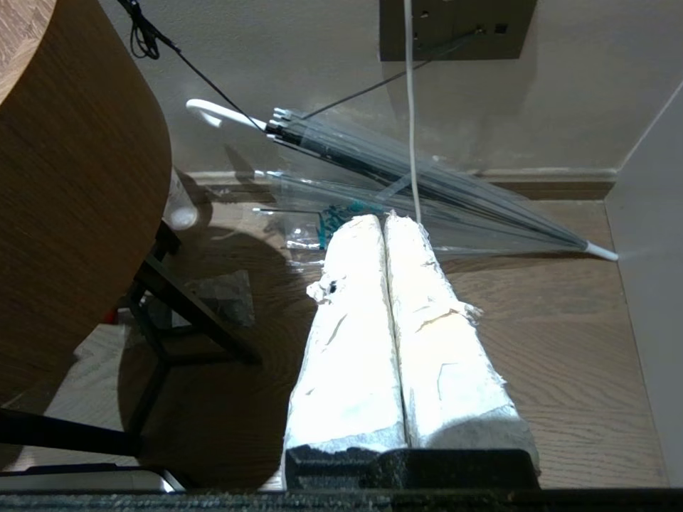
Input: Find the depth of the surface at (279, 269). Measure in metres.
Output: About 0.818 m from the camera.
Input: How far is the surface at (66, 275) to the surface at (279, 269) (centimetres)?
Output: Estimated: 53.3 cm.
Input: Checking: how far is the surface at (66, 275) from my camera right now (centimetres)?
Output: Depth: 28.9 cm.
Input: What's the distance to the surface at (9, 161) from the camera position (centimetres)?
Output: It's 23.1 cm away.
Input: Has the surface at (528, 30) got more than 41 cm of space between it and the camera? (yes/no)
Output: yes
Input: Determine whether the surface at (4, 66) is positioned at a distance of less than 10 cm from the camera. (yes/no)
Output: no
